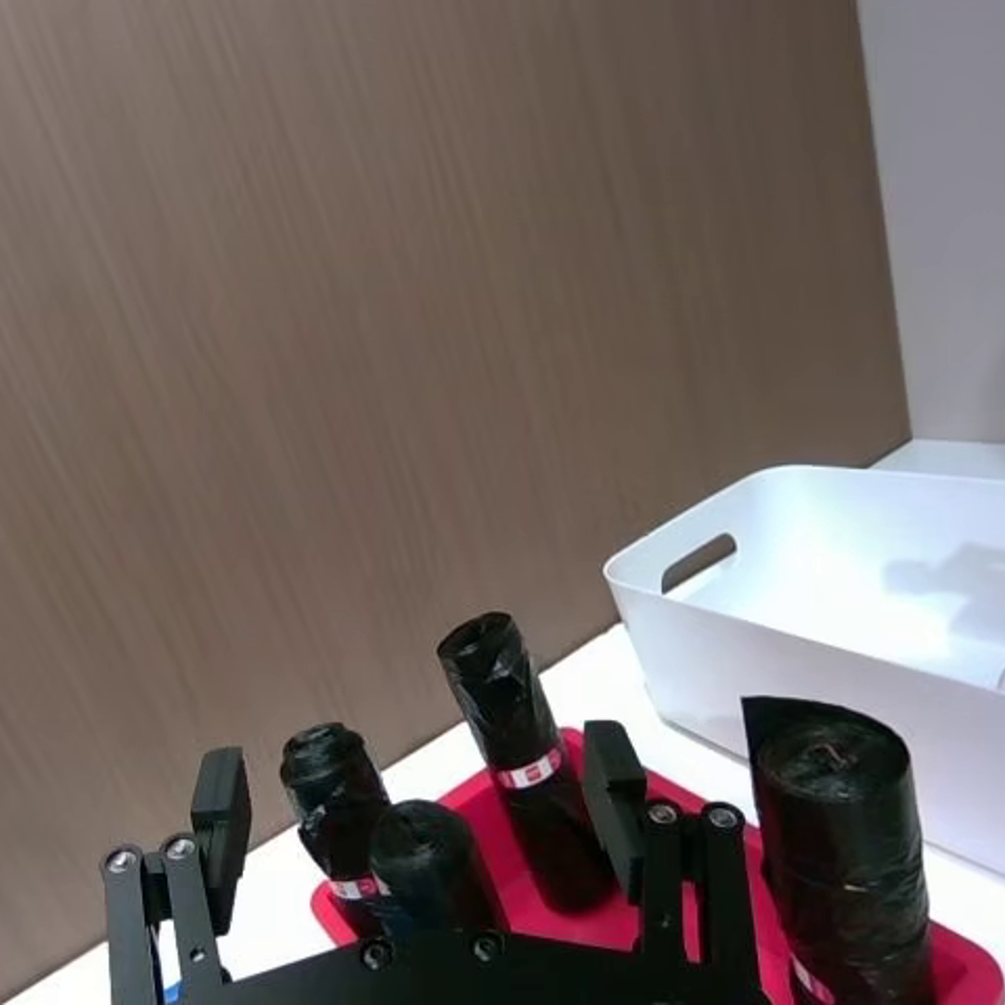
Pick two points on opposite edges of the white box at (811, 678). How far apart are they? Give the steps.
True size ≈ 21.1 cm
Endpoints: (648, 678), (999, 678)
Size in pixels = 999 - 648 = 351 px
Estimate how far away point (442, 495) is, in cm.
61.1
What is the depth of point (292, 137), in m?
0.529
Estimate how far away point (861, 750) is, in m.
0.260
